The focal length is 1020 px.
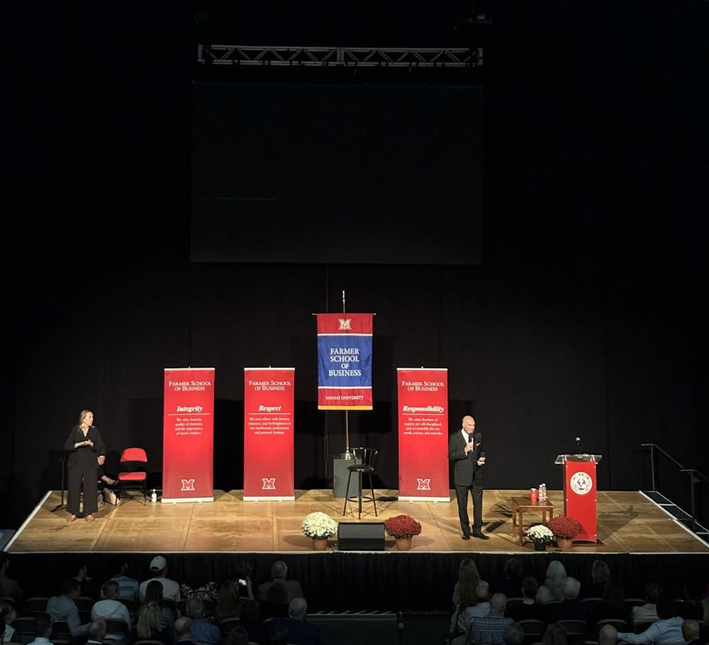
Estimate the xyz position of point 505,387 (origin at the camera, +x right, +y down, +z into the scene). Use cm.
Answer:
(203, 88, 1373)

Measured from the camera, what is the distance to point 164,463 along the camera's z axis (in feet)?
40.8

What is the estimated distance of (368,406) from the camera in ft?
41.4

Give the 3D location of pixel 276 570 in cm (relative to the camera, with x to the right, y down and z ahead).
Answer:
(-66, 209, 861)

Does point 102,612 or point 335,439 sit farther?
point 335,439

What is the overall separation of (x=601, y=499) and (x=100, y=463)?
20.8 ft

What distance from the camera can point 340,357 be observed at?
12.6 meters

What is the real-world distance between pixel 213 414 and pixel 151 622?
5873 millimetres

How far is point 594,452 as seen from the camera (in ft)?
45.0

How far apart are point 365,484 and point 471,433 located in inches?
122

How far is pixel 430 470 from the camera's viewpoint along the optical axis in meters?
12.7

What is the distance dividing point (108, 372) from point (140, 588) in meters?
5.46

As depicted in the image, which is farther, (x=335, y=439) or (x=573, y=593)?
(x=335, y=439)

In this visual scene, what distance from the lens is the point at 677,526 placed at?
11.7m

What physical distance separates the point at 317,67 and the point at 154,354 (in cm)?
441

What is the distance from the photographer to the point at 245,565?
889cm

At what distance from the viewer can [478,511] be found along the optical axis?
35.9 feet

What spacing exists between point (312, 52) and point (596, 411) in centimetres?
610

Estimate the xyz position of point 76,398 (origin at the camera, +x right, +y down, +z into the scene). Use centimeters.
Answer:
(-365, 100, 1338)

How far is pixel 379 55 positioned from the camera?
43.6 ft

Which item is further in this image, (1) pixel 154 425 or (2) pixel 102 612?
(1) pixel 154 425
